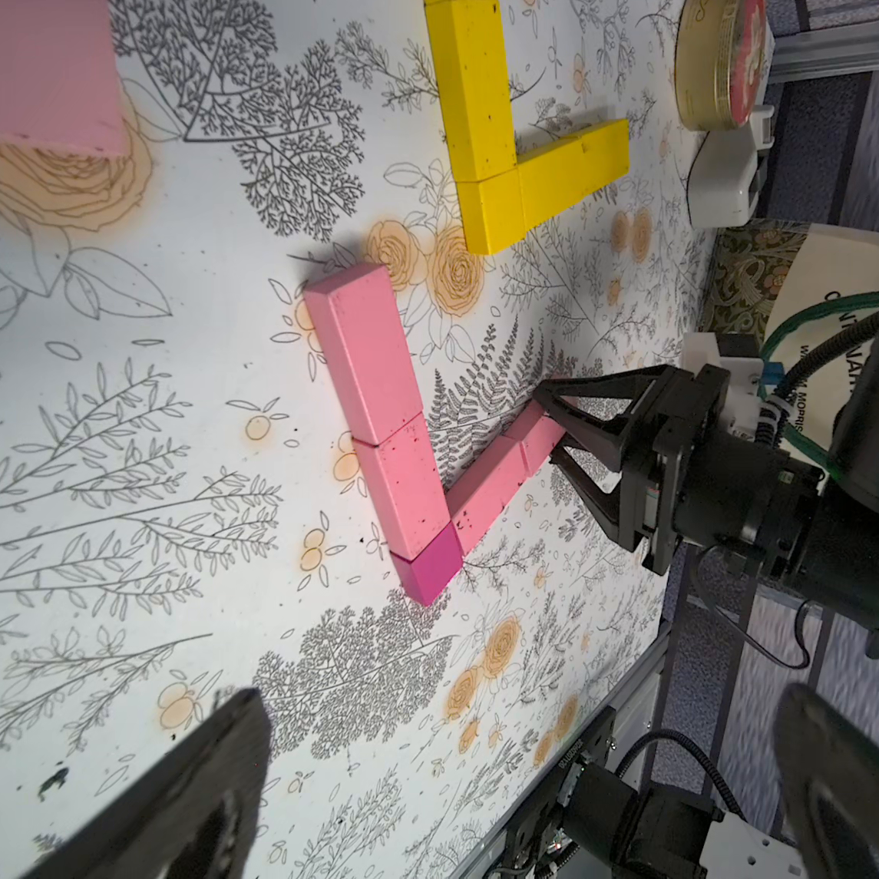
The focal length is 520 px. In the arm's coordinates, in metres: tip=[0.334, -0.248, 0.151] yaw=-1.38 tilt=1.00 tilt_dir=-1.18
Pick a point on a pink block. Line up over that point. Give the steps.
Pink block: at (13, 17)
Going straight down, the gripper lands at: (173, 518)
Gap right in the image: about -0.017 m
Gap up in the image: about 0.118 m
Image right, in the arm's axes = (cos(yaw), sin(yaw)) = (cos(-1.38), sin(-1.38)) = (0.190, -0.982)
Image up, in the arm's axes = (-sin(yaw), cos(yaw)) = (0.982, 0.190)
Move = gap right * image right + gap up * image up = -0.017 * (0.190, -0.982) + 0.118 * (0.982, 0.190) = (0.113, 0.039) m
Goal = tip + move = (0.334, -0.248) + (0.113, 0.039) = (0.447, -0.209) m
Length of the move = sqrt(0.113^2 + 0.039^2) = 0.120 m
Lined up before moving (within 0.02 m)? 0.120 >= 0.02, so no
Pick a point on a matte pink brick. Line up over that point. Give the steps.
Matte pink brick: at (427, 573)
Going straight down, the gripper lands at: (173, 518)
Gap right in the image: about 0.094 m
Gap up in the image: about -0.064 m
Image right, in the arm's axes = (cos(yaw), sin(yaw)) = (cos(-1.38), sin(-1.38)) = (0.190, -0.982)
Image up, in the arm's axes = (-sin(yaw), cos(yaw)) = (0.982, 0.190)
Move = gap right * image right + gap up * image up = 0.094 * (0.190, -0.982) + (-0.064) * (0.982, 0.190) = (-0.045, -0.104) m
Goal = tip + move = (0.334, -0.248) + (-0.045, -0.104) = (0.289, -0.352) m
Length of the move = sqrt((-0.045)^2 + (-0.104)^2) = 0.113 m
Lined up before moving (within 0.02 m)? 0.113 >= 0.02, so no
